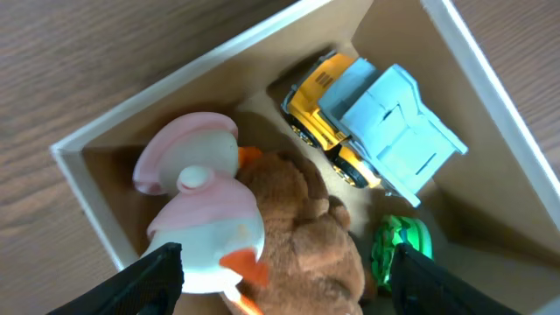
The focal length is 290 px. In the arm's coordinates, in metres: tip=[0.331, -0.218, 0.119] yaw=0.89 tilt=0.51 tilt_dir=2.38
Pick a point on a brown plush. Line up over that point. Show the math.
Brown plush: pixel (310, 254)
Going straight down, the gripper lands at: (275, 226)
Offset right in the picture ≈ 0.019 m
Offset up in the picture ≈ -0.013 m
Picture right, in the arm's axes = (cos(yaw), sin(yaw)) = (cos(0.89), sin(0.89)) = (0.629, 0.777)
Picture up, in the arm's axes = (-sin(yaw), cos(yaw)) = (-0.777, 0.629)
Move = offset right * picture right + offset up * picture up = 0.019 * (0.629, 0.777) + (-0.013) * (-0.777, 0.629) = (0.022, 0.007) m
Target = tip + move = (0.331, -0.218) + (0.022, 0.007) = (0.353, -0.211) m
Distance to move = sqrt(0.022^2 + 0.007^2) = 0.023 m
Lined up before moving (within 0.02 m)? 0.023 >= 0.02, so no
